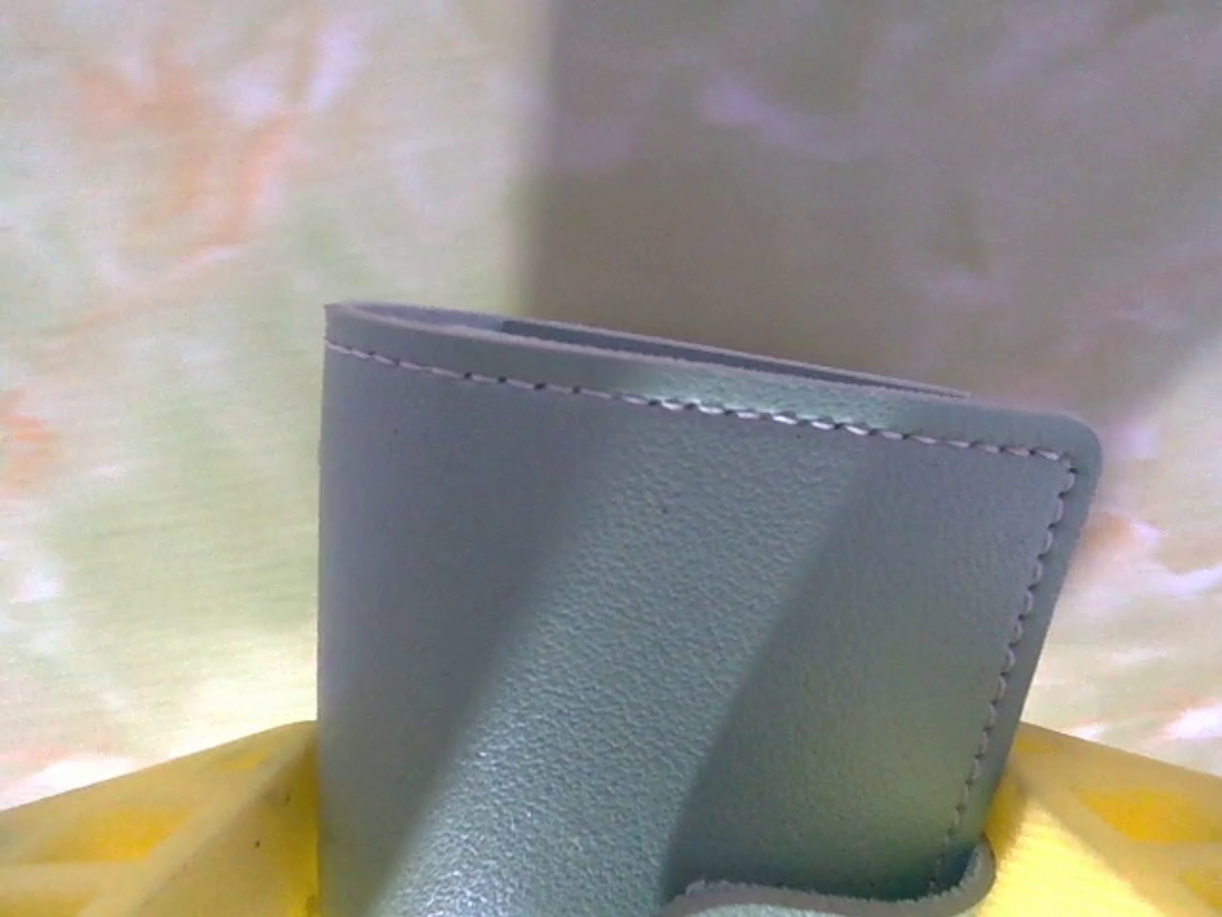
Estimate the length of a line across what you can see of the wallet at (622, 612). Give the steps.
True size ≈ 6.4 cm
Endpoints: (321, 609), (1049, 617)
Size in pixels = √((1049 − 321)² + (617 − 609)²) = 728 px
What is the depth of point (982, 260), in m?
0.091
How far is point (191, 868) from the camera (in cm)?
6.1
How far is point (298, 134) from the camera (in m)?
0.091
